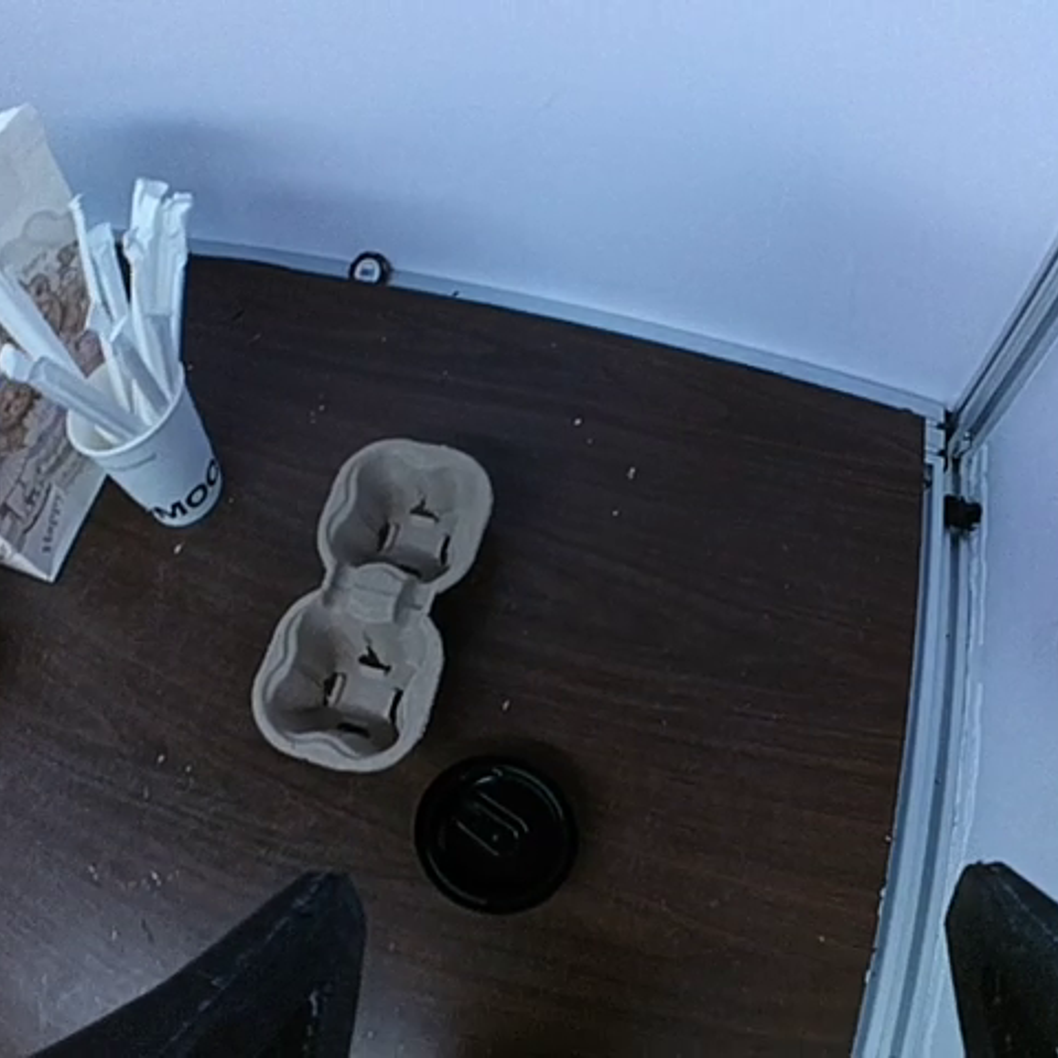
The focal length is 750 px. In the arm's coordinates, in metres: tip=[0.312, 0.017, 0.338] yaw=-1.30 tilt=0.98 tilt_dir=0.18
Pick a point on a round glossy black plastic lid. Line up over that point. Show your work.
Round glossy black plastic lid: pixel (497, 838)
Where the gripper would land: (585, 937)
Gap right in the image ≈ -0.050 m
Gap up in the image ≈ 0.055 m
Image right, in the arm's axes = (cos(yaw), sin(yaw)) = (cos(-1.30), sin(-1.30)) = (0.267, -0.964)
Image up, in the arm's axes = (-sin(yaw), cos(yaw)) = (0.964, 0.267)
Move = gap right × image right + gap up × image up = -0.050 × (0.267, -0.964) + 0.055 × (0.964, 0.267) = (0.040, 0.063) m
Target = tip + move = (0.312, 0.017) + (0.040, 0.063) = (0.352, 0.080) m
Distance to move = √(0.040² + 0.063²) = 0.075 m
Lined up before moving (within 0.02 m)? 0.075 ≥ 0.02, so no
